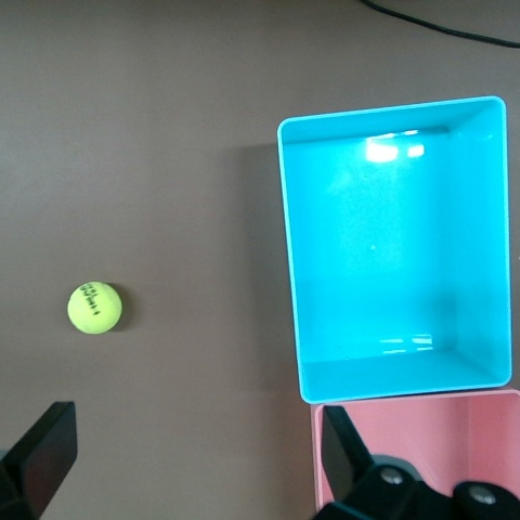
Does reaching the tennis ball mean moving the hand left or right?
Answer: Left.
